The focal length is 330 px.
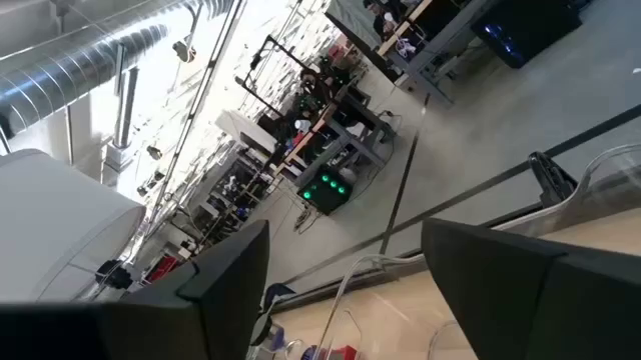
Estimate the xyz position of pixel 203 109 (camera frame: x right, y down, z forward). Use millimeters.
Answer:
(-1594, -955, 4482)

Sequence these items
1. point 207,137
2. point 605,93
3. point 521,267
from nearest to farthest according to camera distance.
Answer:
point 521,267 → point 605,93 → point 207,137

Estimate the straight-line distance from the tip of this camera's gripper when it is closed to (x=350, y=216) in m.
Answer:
3.33

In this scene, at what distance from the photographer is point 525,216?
0.29 metres

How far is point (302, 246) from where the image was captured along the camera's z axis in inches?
164.52

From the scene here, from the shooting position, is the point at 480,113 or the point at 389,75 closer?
the point at 480,113

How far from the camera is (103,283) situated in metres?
0.58

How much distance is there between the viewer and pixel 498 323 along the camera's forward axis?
0.07m

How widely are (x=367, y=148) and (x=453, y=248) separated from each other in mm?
3598

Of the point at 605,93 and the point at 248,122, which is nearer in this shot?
the point at 605,93

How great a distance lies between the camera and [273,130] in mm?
4100

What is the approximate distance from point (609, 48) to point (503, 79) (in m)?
0.77

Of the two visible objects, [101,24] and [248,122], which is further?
[248,122]

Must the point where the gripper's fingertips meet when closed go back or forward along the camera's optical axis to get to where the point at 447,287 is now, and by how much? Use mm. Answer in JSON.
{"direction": "back", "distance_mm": 18}

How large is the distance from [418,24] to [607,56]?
1350 millimetres

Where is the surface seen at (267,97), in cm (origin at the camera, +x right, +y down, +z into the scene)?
(-65.7, -103.8, 416.1)

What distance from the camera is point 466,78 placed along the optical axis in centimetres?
306.5

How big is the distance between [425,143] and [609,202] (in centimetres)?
282.2

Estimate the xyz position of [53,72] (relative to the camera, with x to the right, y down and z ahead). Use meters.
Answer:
(-2.048, -0.819, 2.485)

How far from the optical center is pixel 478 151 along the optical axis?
83.81 inches

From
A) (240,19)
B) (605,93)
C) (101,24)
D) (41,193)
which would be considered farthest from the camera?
(240,19)

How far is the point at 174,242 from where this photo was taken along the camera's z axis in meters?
4.75

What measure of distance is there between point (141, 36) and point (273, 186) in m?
2.70

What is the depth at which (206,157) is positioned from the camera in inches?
182.88

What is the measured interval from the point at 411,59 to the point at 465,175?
4.155 feet

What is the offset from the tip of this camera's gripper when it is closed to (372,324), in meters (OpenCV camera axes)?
(0.058, 0.170, 0.310)

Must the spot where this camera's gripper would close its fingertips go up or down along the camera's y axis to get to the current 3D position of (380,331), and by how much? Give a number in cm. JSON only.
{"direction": "down", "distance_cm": 16.9}
